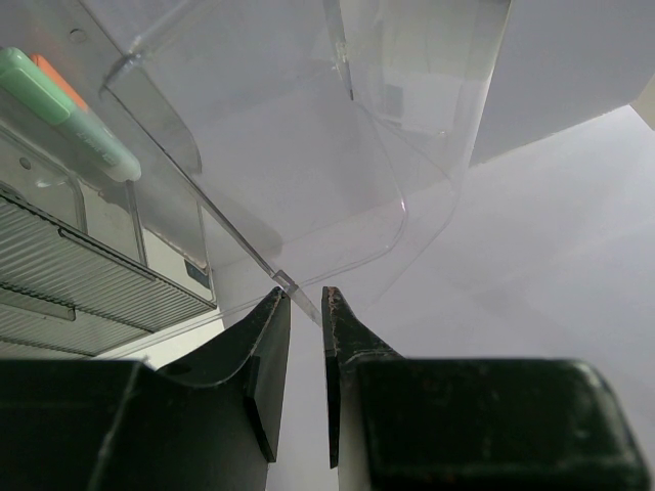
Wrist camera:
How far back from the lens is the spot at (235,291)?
82.4 centimeters
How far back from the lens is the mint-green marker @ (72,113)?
27.7 centimeters
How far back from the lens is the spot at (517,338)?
69.8 centimeters
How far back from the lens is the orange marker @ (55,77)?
26.8 centimeters
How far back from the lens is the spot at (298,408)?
73.8 centimeters
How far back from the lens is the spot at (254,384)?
7.3 centimeters
